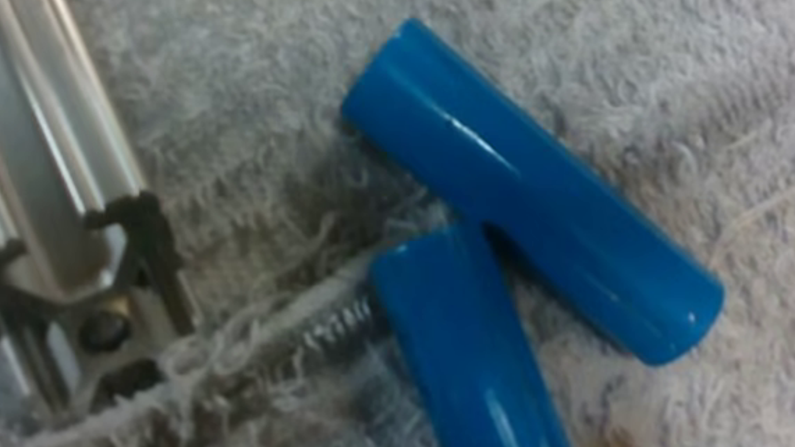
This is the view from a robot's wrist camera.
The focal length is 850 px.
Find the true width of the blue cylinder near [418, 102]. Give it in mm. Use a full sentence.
The blue cylinder near [418, 102] measures 16 millimeters across.
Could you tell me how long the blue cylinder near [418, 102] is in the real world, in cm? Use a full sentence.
Based on the photo, the length of the blue cylinder near [418, 102] is estimated at 6 centimeters.
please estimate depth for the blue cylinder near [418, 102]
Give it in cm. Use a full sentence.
The distance from the camera to the blue cylinder near [418, 102] is 12 centimeters.
